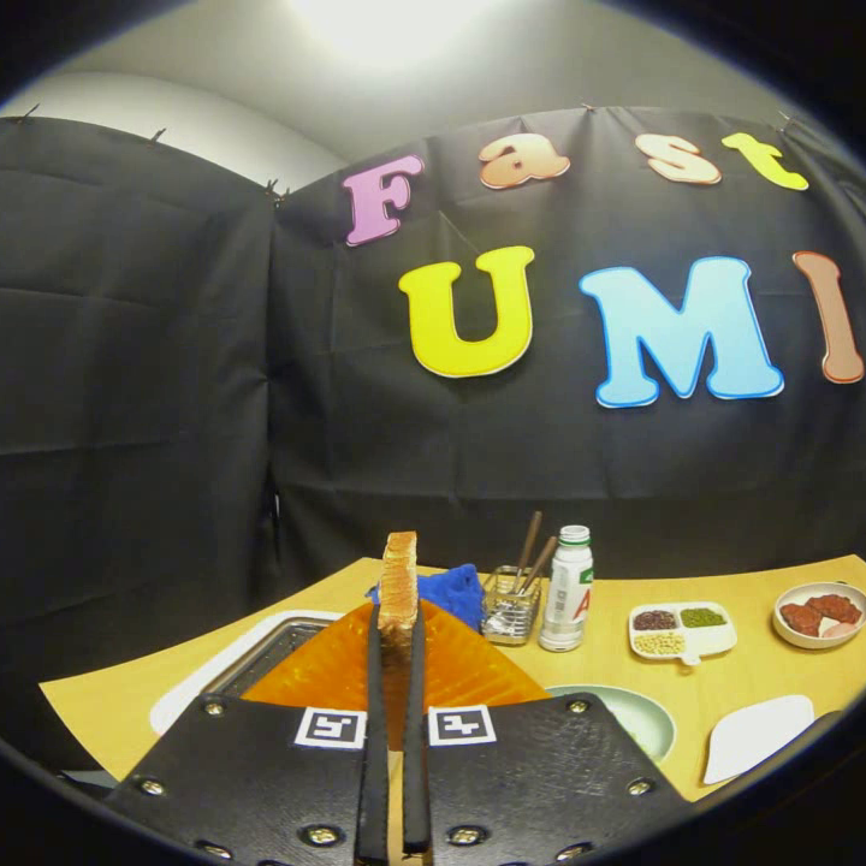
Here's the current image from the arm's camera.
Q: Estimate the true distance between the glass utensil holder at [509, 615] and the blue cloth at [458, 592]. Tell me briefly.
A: Straight line: 8.7cm.
